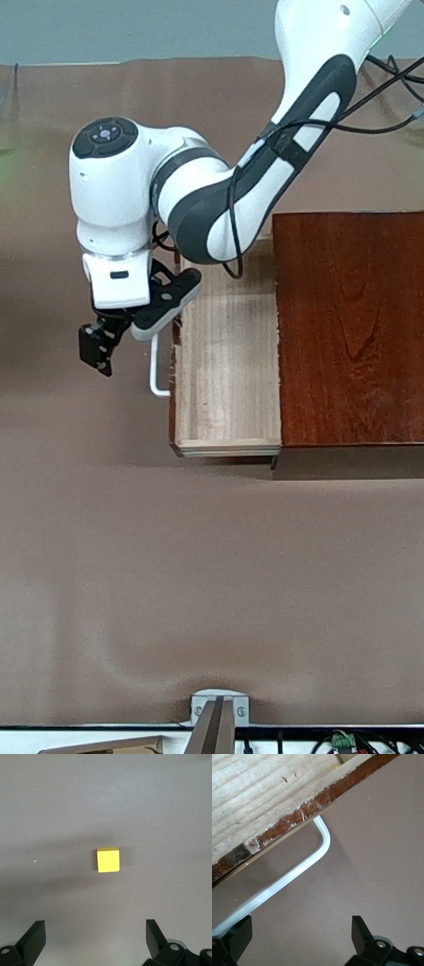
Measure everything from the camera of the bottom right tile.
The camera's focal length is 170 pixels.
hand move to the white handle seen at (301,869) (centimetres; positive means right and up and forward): (+0.2, +5.7, -1.0)
